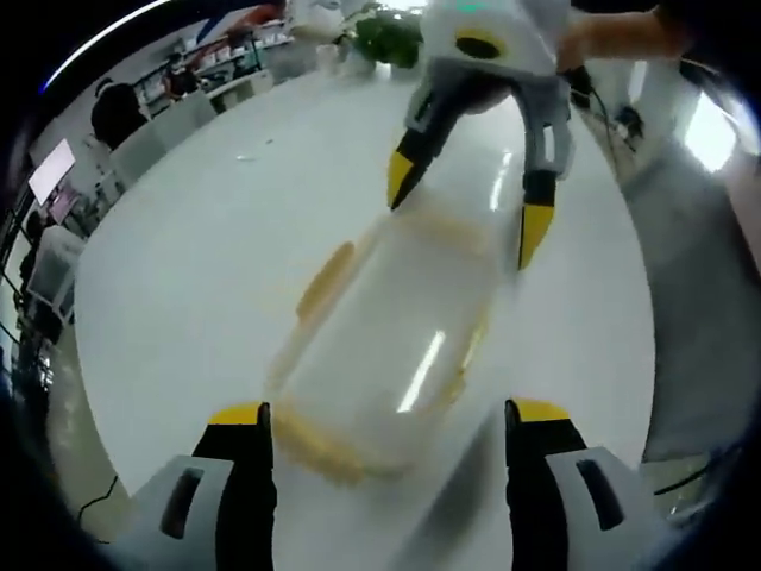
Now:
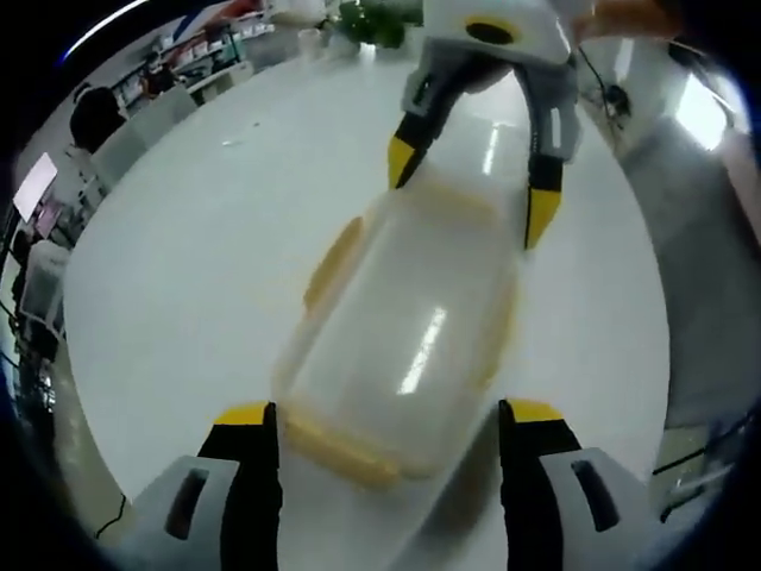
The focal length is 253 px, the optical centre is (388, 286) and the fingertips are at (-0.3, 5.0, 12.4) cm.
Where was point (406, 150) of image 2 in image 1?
[405, 164]
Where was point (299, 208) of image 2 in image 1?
[302, 225]
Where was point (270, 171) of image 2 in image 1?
[280, 188]
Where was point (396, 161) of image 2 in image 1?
[395, 175]
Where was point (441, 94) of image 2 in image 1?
[441, 112]
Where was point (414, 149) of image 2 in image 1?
[413, 164]
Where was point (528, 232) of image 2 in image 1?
[521, 252]
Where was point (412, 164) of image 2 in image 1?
[409, 180]
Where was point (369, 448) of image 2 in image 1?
[353, 450]
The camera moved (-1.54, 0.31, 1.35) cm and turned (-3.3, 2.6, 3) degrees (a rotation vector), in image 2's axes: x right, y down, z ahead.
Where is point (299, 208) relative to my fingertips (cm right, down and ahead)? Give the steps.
Same point in image 1: (302, 225)
Lens distortion: too large to triangulate
Depth ≈ 19.5 cm
Right of the camera ≈ -7.5 cm
Down from the camera ≈ -6.5 cm
Offset = (right, down, depth) - fingertips = (-7.5, -6.5, 19.5) - (-0.3, 5.0, 12.4) = (-7.2, -11.5, 7.1) cm
If I closed now, would that point be between the fingertips? no
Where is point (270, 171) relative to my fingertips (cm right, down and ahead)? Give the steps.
Same point in image 1: (280, 188)
Lens distortion: too large to triangulate
Depth ≈ 22.8 cm
Right of the camera ≈ -12.5 cm
Down from the camera ≈ -12.1 cm
Offset = (right, down, depth) - fingertips = (-12.5, -12.1, 22.8) - (-0.3, 5.0, 12.4) = (-12.2, -17.1, 10.4) cm
If I closed now, would that point be between the fingertips? no
